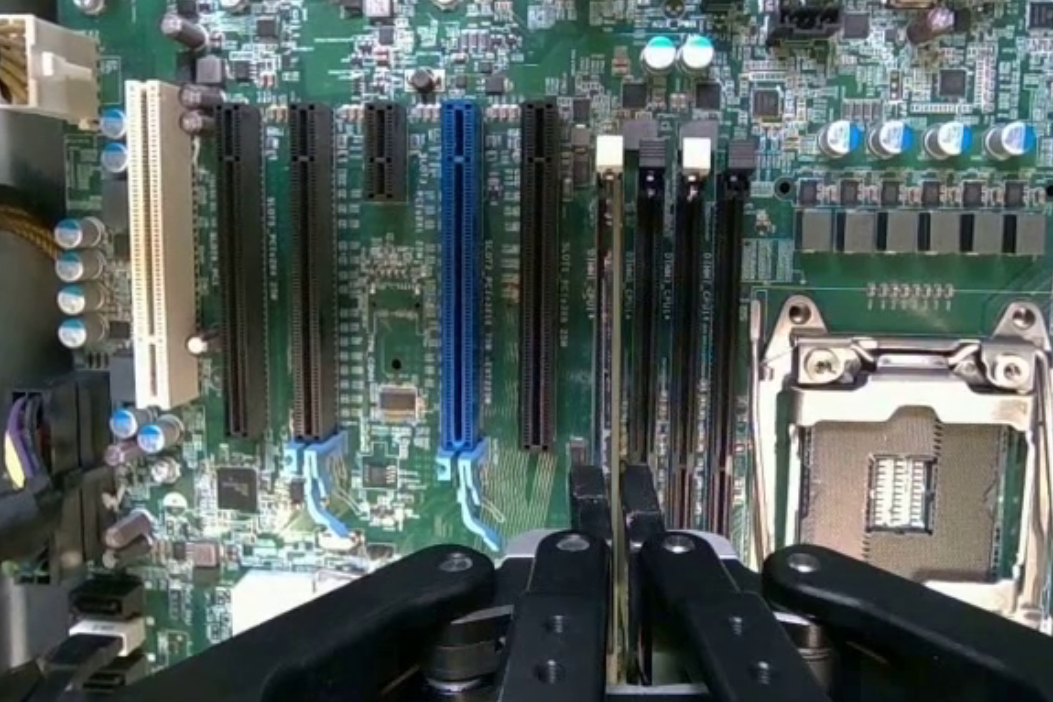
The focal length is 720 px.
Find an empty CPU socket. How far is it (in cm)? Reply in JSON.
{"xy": [903, 479], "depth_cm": 18.6}
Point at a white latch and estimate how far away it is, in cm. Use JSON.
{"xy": [610, 151], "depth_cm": 17.0}
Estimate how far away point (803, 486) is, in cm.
18.7
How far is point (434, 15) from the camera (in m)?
0.189
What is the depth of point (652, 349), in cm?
18.8
